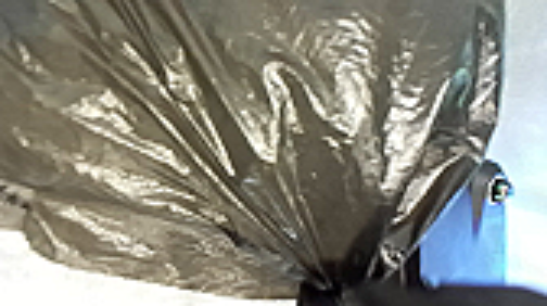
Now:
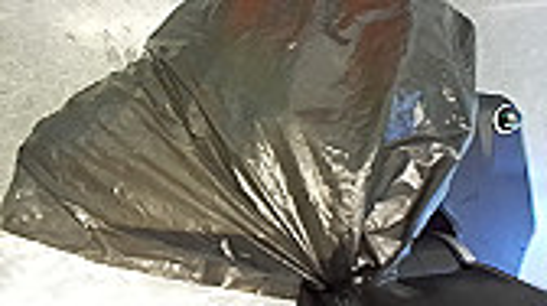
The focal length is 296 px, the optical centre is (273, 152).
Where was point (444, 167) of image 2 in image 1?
moved
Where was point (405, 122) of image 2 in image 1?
out of view
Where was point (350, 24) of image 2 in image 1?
out of view
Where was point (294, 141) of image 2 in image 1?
out of view
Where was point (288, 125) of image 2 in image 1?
out of view
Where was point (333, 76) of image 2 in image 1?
out of view
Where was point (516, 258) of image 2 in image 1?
out of view
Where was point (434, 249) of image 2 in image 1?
out of view
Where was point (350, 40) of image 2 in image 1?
out of view
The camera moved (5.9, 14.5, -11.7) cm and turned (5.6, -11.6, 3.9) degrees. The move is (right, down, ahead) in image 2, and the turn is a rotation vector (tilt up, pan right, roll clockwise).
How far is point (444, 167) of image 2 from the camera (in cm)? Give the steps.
Match in image 1: it moved, so can't triangulate
Depth by eye ≈ 14.1 cm
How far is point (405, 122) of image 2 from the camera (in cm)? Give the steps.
Match in image 1: out of view, so can't triangulate
Depth by eye ≈ 14.1 cm
